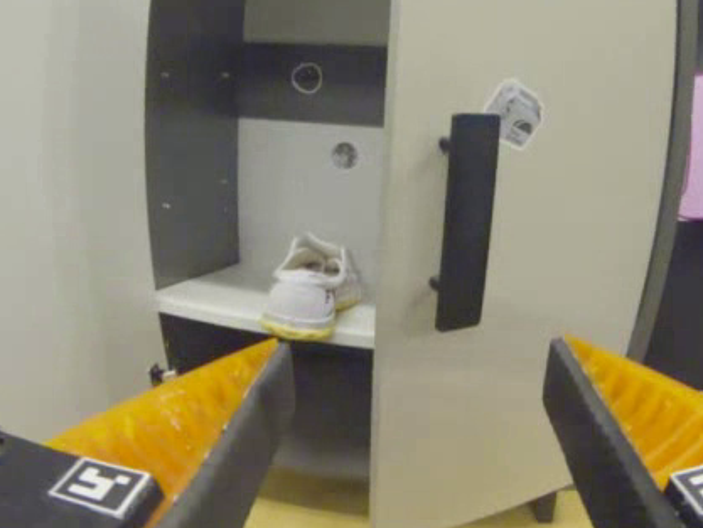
Out of the spot at pixel (633,248) and the spot at pixel (462,22), closest to the camera is the spot at pixel (462,22).
The spot at pixel (622,162) lies at roughly 37.7 centimeters from the camera.
The depth of the spot at pixel (518,427) is 46.4 centimeters.
The estimated depth of the spot at pixel (132,196) from the camera is 49.6 centimeters.
